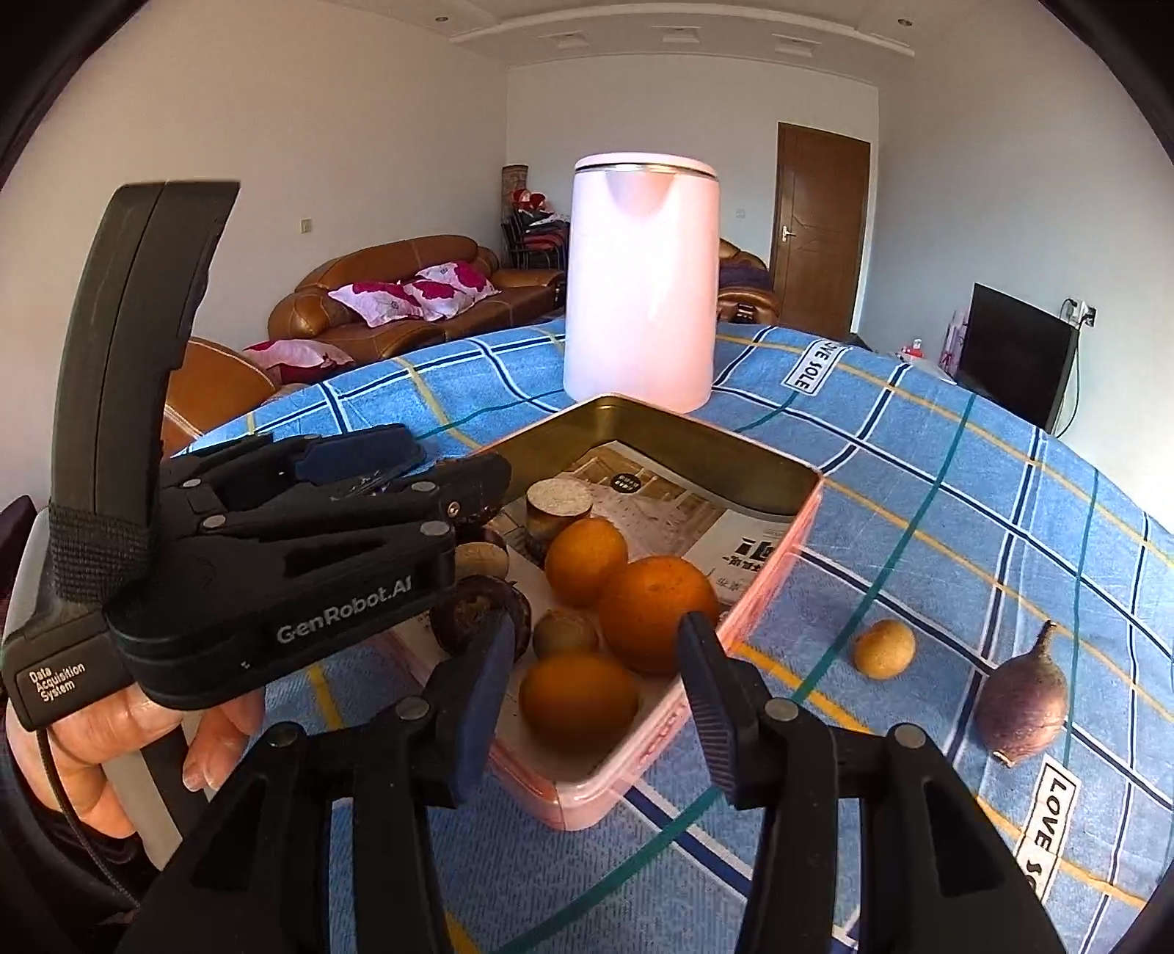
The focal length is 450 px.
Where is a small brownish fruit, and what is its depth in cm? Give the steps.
Location: (566, 633)
Endpoints: (532, 636), (596, 626)
Apparent size = √((596 − 532)² + (636 − 626)²) = 65 px
Actual size ≈ 2.5 cm
Depth = focal length × actual size ÷ apparent size = 450 × 2.5 ÷ 65 = 17.3 cm
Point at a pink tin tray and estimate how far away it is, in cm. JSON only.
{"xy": [778, 558], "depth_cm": 16.5}
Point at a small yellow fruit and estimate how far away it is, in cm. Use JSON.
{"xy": [885, 648], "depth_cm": 15.6}
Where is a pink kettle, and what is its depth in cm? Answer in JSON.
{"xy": [640, 283], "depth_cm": 31.4}
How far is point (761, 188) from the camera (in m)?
3.119
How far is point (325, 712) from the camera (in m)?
0.148
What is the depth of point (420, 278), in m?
2.445
